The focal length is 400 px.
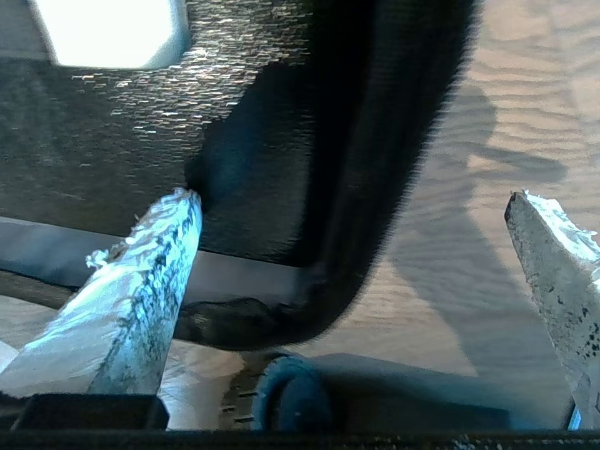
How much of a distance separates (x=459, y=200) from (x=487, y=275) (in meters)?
0.09

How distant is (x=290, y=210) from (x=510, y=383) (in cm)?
34.5

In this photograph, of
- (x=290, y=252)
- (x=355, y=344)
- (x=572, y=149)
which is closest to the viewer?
(x=572, y=149)

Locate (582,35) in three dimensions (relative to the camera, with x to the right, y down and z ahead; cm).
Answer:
(14.4, -9.6, 19.7)

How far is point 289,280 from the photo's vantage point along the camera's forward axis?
35.4 centimetres

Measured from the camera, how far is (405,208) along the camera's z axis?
29.2 cm

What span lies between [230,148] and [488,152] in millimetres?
164

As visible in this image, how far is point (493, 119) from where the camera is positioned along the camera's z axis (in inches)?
9.25

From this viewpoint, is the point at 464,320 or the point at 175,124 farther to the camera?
the point at 464,320

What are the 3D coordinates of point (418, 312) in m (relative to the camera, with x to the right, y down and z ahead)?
(0.112, 0.084, 0.377)

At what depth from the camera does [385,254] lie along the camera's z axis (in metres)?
0.33

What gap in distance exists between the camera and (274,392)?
17.05 inches

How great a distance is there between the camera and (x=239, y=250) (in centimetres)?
33.2

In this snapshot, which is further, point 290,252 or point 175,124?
point 290,252

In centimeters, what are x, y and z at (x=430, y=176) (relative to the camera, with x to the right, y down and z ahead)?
(8.9, -3.3, 27.0)

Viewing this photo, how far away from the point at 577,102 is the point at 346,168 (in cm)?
13.6

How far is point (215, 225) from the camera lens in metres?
0.32

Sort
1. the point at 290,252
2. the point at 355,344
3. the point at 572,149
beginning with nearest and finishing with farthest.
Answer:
1. the point at 572,149
2. the point at 290,252
3. the point at 355,344

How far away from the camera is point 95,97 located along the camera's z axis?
24.9 centimetres

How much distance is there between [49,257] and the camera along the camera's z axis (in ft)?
1.28

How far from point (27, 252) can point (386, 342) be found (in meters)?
0.36

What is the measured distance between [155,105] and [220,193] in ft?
0.23
